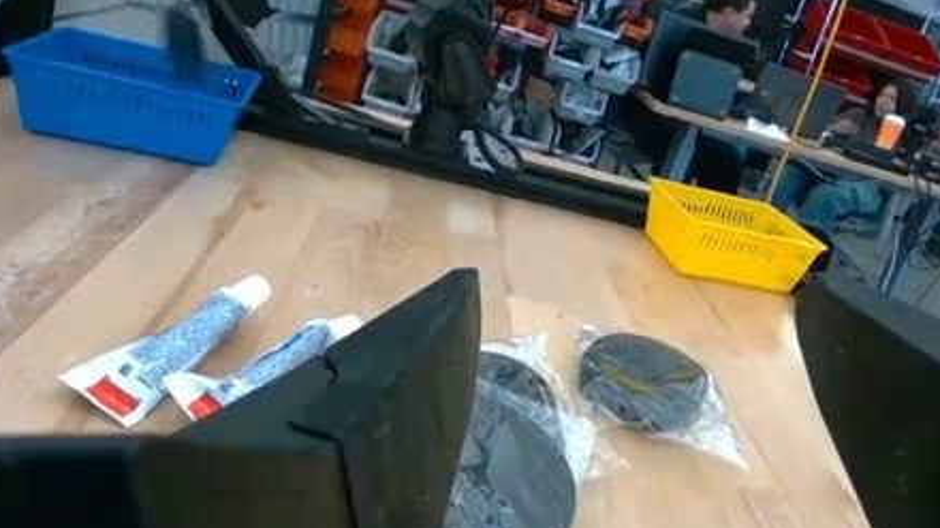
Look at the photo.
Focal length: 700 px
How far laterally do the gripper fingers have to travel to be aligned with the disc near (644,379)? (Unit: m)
0.032 metres to the right
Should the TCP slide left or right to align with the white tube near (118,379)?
Left
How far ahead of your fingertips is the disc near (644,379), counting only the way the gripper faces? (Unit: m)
0.253 metres
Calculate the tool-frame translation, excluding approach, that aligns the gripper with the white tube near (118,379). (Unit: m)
0.201 metres to the left, 0.124 metres down
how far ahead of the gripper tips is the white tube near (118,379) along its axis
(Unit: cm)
14.5 centimetres
